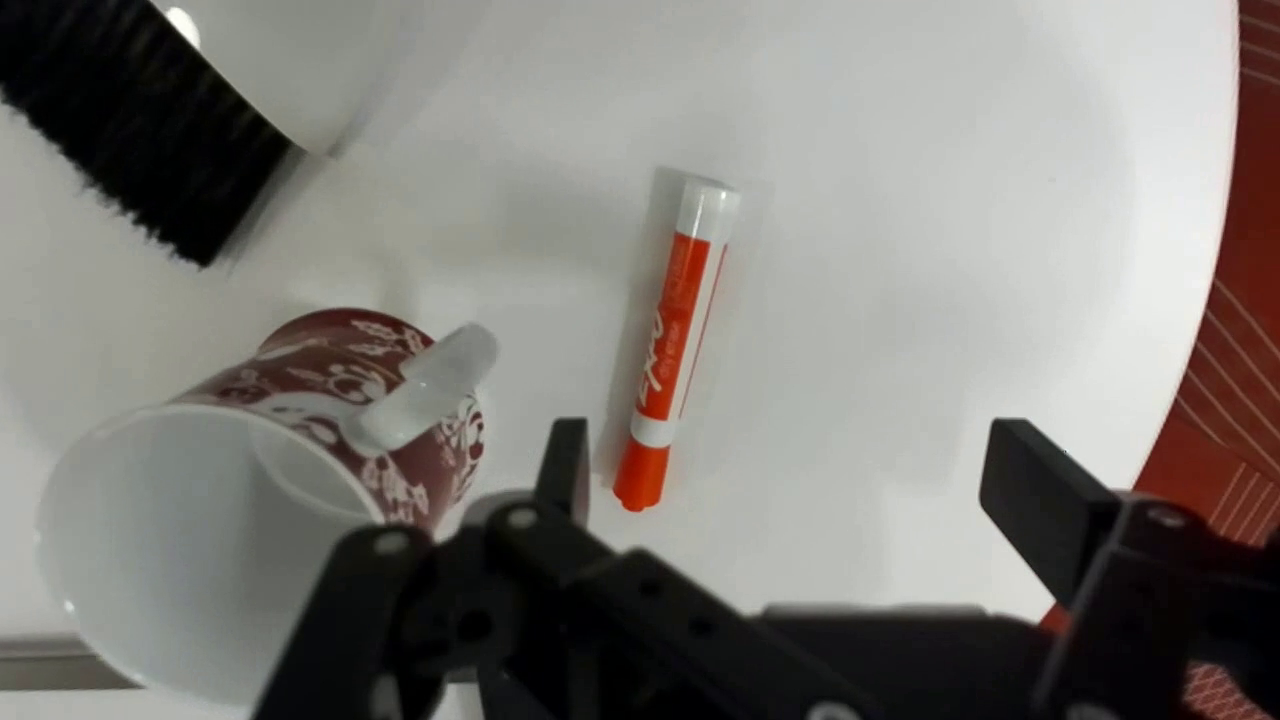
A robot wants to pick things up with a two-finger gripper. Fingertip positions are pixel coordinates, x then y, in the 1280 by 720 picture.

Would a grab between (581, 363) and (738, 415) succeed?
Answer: Yes

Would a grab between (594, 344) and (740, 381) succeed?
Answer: Yes

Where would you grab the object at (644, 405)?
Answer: [[616, 341], [724, 365]]

